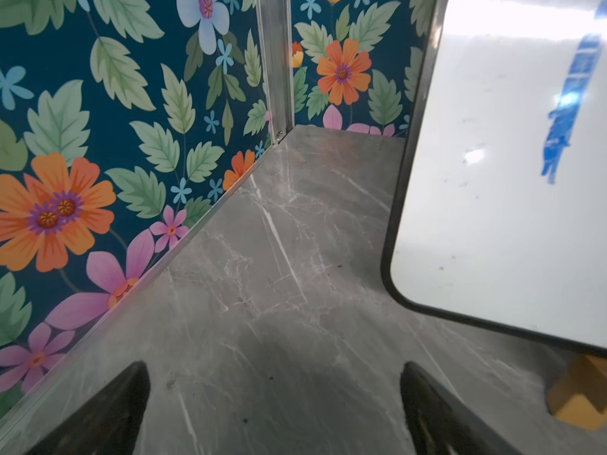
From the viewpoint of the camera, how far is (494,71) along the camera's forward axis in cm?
12.2

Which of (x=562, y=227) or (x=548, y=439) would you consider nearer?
(x=562, y=227)

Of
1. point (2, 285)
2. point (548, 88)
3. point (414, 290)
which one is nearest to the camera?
point (548, 88)

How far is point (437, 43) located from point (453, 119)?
3.2cm

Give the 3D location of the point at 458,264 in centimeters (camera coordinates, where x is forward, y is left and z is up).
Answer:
(14.7, -8.2, -1.9)

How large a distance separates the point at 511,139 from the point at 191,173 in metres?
0.316

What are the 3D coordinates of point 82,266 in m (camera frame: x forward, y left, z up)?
(0.228, 0.214, -0.035)

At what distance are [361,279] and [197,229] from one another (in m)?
0.191

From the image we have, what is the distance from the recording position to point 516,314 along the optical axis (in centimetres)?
14.6

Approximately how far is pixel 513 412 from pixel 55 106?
1.238 feet

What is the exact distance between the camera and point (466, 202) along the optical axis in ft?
0.454

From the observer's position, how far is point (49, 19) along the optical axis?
171 millimetres

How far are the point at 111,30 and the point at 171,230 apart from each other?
19.6 cm

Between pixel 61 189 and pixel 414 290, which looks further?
pixel 61 189

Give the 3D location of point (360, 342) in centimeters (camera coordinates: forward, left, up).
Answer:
(19.9, -4.2, -8.2)

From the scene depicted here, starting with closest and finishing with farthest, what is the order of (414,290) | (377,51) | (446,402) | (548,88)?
(446,402)
(548,88)
(414,290)
(377,51)

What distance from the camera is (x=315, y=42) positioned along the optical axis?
0.392m

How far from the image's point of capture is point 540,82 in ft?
0.392

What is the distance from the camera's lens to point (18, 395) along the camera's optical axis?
0.666 ft

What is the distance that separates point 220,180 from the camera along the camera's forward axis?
1.249ft

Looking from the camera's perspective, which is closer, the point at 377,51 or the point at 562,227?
the point at 562,227

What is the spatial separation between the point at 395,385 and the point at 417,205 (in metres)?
0.116

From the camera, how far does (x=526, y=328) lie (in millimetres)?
147
